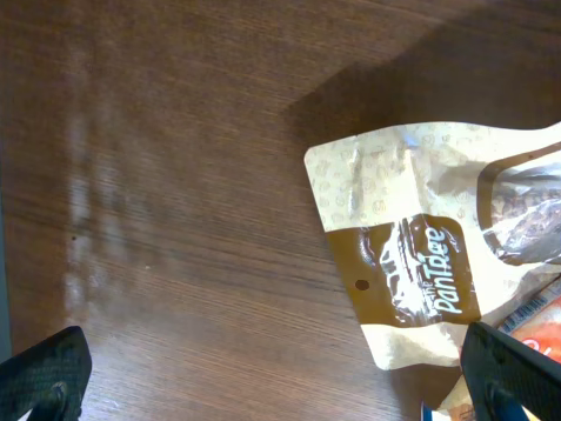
Question: Guess how far the brown-and-cream snack bag near (418, 281) is from the lens. Give it in inches. Answer in JSON.
Answer: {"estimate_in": 7.9}

Question: What is the depth value of the point at (61, 375)? Give it in inches. Answer in JSON.
Answer: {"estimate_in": 3.2}

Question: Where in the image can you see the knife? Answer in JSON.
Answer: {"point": null}

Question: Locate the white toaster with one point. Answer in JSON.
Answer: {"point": null}

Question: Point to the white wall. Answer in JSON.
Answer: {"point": null}

